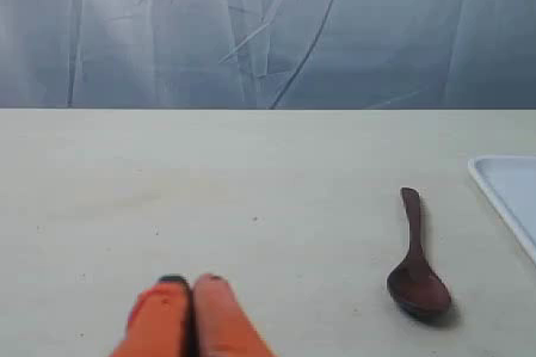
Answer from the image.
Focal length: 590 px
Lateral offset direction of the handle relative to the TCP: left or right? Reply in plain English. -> In this image, the handle sits on the gripper's right.
